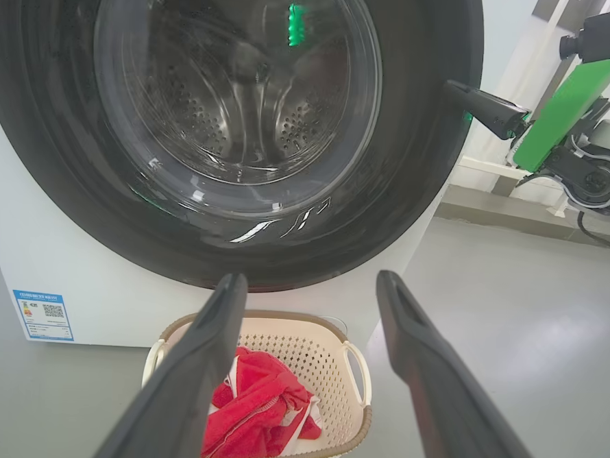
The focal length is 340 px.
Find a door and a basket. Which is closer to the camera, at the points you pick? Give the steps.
Door: pixel (420, 159), depth ≈ 38.0 cm
Basket: pixel (311, 331), depth ≈ 55.3 cm
Comparison: 38.0 < 55.3
Closer to the camera: door
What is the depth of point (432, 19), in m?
0.306
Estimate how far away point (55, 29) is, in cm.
28.6
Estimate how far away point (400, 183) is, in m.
0.397
